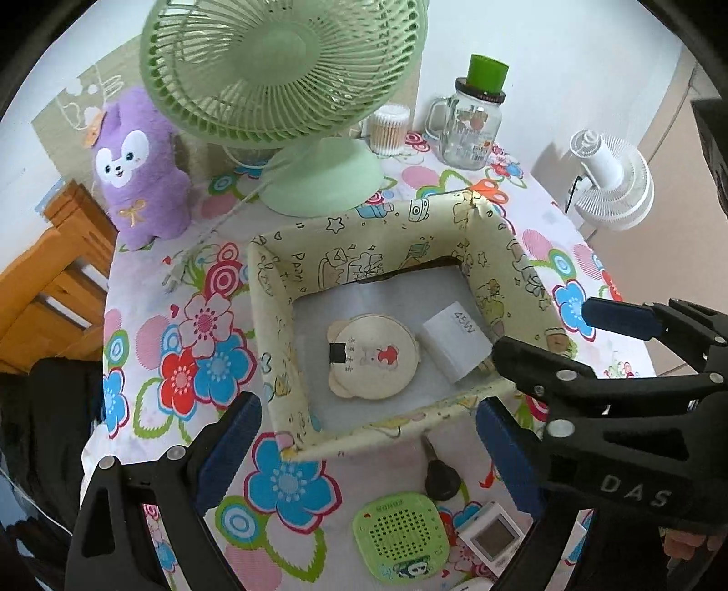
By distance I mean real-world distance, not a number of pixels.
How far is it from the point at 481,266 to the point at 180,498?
0.840 ft

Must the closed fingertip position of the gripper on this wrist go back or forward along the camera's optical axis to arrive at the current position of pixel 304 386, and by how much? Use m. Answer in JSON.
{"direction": "forward", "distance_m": 0.083}

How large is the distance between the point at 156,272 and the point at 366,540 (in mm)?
383

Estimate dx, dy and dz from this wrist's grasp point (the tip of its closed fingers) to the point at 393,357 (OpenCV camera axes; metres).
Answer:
(0.022, -0.001, 0.100)

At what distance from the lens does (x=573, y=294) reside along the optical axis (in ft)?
0.944

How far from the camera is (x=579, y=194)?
0.520m

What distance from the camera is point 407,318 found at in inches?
10.27

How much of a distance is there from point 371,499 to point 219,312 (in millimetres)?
234

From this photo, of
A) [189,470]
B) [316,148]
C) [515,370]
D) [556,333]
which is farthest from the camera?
[316,148]

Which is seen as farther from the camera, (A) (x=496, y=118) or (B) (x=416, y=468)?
(A) (x=496, y=118)

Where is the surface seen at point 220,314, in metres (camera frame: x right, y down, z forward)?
(-0.153, -0.003, 0.264)

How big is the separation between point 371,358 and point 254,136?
220 millimetres

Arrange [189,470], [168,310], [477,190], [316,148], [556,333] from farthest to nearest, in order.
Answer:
[477,190], [316,148], [168,310], [556,333], [189,470]

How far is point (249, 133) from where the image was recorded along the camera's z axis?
0.180 meters

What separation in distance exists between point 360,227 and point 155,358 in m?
0.258

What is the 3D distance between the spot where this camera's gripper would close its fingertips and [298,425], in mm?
56

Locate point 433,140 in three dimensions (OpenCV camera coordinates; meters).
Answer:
(0.117, -0.312, 0.411)

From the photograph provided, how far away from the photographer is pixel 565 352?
0.153m

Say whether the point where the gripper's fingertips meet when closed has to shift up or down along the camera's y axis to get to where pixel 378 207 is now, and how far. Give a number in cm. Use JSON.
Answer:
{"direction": "up", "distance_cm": 11.6}

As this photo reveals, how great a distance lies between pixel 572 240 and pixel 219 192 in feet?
1.764

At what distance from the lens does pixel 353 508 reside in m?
0.196

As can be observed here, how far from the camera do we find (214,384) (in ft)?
0.771

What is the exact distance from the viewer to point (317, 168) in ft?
1.059

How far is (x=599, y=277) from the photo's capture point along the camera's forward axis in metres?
0.304

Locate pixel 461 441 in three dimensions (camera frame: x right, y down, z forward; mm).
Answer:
(84, 110, 221)

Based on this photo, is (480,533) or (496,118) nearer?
(480,533)

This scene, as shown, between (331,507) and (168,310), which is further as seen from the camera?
(168,310)
